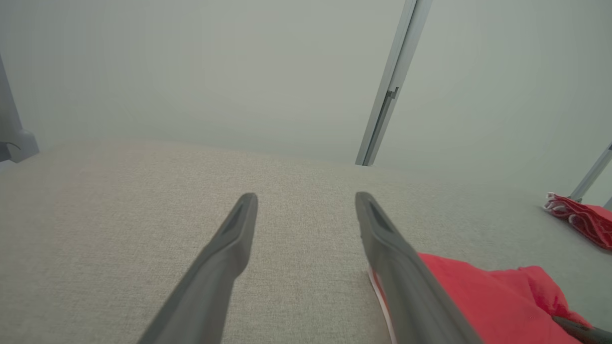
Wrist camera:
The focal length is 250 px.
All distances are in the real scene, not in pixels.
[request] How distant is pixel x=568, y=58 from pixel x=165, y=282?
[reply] 114.7 cm
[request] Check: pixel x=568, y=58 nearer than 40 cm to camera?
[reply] no
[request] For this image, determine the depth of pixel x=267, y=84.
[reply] 67.6 cm
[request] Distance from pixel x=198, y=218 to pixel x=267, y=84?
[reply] 49.2 cm
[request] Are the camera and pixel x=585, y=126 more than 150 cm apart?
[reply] no
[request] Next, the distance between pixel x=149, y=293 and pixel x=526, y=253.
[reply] 44.9 cm
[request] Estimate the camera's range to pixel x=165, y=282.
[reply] 20.7 cm
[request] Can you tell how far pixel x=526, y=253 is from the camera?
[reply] 33.1 cm
